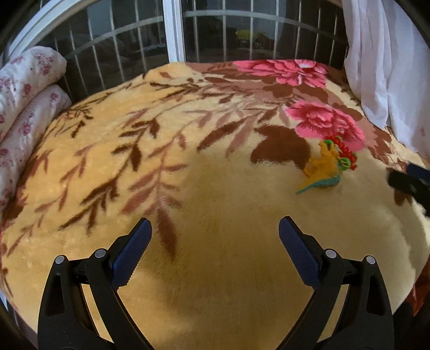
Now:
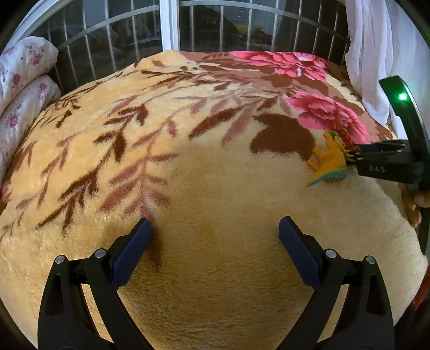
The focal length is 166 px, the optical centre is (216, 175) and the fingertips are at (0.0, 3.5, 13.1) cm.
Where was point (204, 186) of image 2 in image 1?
[211, 192]
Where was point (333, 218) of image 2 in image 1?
[324, 219]
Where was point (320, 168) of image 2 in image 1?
[313, 175]
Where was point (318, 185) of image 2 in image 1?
[311, 190]
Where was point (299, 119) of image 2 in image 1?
[297, 129]
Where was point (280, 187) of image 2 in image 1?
[277, 192]
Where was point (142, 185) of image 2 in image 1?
[158, 191]
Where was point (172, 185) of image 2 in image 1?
[184, 191]
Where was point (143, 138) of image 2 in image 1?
[156, 150]
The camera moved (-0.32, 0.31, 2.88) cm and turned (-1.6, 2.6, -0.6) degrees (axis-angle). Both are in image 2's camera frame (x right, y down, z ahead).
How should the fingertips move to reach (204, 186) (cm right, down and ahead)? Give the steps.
Same point in image 1: (211, 192)
Lens distortion: small
Without the rotation = (211, 192) rotated by (1.6, -2.6, 0.6) degrees = (203, 187)
Disparity in x = 203 - 204 = -1 px, too small to triangulate
Depth: about 14.7 cm
Right of the camera = (x - centre x) * depth / focal length = (204 - 216) * 14.7 / 166 = -1.1 cm
Down from the camera = (y - centre y) * depth / focal length = (186 - 175) * 14.7 / 166 = 1.0 cm
From the fingertips = (right, down, depth) - fingertips = (-1.1, 1.0, 14.7) - (0.0, 3.5, 13.1) = (-1.1, -2.5, 1.6) cm
Would closing now pinch that exact spot? no
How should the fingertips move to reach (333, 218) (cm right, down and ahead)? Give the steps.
Same point in image 1: (324, 219)
Lens distortion: too large to triangulate
Depth: about 11.5 cm
Right of the camera: about 10.2 cm
Down from the camera: about 3.8 cm
From the fingertips = (right, down, depth) - fingertips = (10.2, 3.8, 11.5) - (0.0, 3.5, 13.1) = (10.2, 0.3, -1.6) cm
Would closing now pinch that exact spot? no
